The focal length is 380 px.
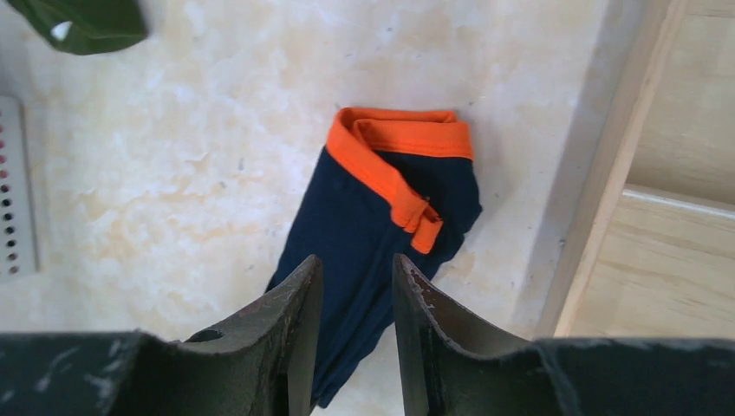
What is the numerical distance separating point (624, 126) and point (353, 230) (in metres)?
0.154

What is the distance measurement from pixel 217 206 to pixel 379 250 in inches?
5.66

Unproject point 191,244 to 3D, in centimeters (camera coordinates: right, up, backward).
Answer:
(-15.0, -2.9, -31.8)

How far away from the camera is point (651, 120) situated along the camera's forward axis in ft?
0.587

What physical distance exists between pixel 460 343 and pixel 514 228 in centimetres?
16.3

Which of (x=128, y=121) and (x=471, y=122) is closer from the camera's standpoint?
(x=471, y=122)

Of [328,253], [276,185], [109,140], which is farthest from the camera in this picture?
[109,140]

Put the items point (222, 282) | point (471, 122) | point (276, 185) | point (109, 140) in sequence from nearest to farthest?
1. point (471, 122)
2. point (276, 185)
3. point (222, 282)
4. point (109, 140)

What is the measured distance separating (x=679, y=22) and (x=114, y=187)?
41.3 centimetres

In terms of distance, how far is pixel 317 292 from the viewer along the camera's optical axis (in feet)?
0.410

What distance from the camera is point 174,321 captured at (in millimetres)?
344

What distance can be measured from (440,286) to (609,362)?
8.34 inches

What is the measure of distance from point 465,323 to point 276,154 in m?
0.216

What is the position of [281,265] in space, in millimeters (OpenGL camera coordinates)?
(-64, -41, -278)

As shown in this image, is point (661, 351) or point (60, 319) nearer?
point (661, 351)

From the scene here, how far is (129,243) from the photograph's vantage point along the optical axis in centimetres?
34.9

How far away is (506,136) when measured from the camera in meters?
0.209

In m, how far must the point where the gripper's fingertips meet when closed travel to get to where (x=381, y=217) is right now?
0.088

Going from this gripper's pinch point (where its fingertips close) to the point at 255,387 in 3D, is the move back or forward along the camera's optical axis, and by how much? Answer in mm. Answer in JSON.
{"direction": "back", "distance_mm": 92}

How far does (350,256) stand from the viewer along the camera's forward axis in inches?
9.62

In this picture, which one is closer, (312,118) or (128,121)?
(312,118)

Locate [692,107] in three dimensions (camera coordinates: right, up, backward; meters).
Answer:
(0.150, 0.047, -0.171)

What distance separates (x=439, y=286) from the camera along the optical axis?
9.43 inches

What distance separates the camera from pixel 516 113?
0.205 meters

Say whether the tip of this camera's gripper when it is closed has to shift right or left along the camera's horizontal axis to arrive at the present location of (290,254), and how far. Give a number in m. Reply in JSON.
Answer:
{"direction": "left", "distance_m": 0.051}

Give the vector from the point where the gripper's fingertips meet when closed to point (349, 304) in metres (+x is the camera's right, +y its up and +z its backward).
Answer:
(-0.008, -0.042, -0.100)

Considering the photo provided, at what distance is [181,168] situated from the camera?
30.6 cm
